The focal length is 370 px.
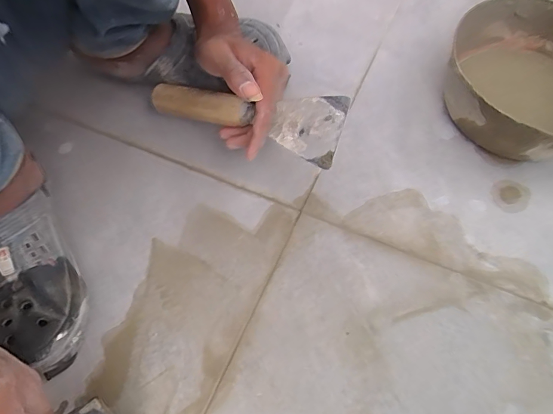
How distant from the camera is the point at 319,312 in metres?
0.328

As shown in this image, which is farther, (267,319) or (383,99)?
(383,99)

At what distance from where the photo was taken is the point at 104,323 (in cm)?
34.0

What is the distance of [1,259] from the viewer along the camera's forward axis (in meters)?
0.309

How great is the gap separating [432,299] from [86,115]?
425 mm

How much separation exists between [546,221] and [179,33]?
42.1 centimetres

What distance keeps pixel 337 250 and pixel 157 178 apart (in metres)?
0.207

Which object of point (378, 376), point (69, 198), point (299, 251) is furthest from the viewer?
point (69, 198)

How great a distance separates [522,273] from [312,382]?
0.217 metres

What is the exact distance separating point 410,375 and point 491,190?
0.663ft

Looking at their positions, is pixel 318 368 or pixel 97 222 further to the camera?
pixel 97 222

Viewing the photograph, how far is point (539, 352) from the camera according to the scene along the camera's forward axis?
30.0 cm

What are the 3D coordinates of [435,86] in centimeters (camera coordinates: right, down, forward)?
(19.0, -14.4, 42.1)

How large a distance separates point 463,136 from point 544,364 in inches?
9.07

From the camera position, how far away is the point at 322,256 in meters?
0.349

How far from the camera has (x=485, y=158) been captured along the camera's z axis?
38.4 cm

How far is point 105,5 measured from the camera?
0.323m

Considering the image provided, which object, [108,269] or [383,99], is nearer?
[108,269]

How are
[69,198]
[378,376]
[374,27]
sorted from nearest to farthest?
[378,376] < [69,198] < [374,27]

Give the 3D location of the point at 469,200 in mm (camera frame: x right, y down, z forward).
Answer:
(198, -7, 362)

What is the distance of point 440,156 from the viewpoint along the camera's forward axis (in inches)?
15.24

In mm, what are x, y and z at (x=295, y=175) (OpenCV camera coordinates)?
(22, -35, 392)

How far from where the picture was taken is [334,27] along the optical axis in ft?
1.568
